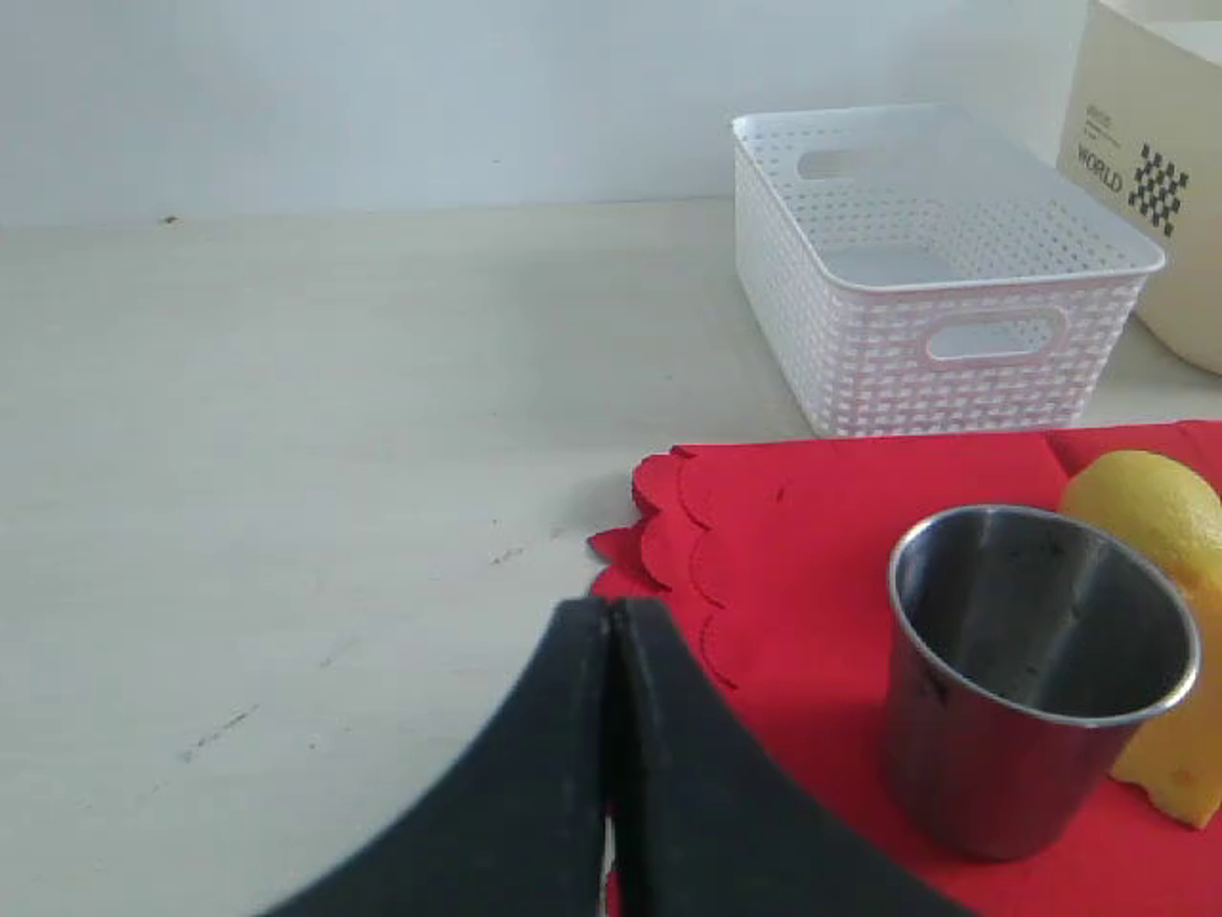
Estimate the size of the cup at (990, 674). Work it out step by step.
True size ≈ 9.8 cm
Edge pixels: (891, 785), (1114, 539)
Apparent size = √((1114 - 891)² + (785 - 539)²) = 332 px
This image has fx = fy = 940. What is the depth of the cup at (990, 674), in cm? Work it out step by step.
Depth = focal length × true size / apparent size = 940 × 9.8 / 332 = 27.7 cm
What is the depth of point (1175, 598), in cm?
25.4
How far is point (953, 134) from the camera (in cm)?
55.8
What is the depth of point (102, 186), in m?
0.640
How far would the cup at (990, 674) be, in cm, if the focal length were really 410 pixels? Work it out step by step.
Depth = focal length × true size / apparent size = 410 × 9.8 / 332 = 12.1 cm
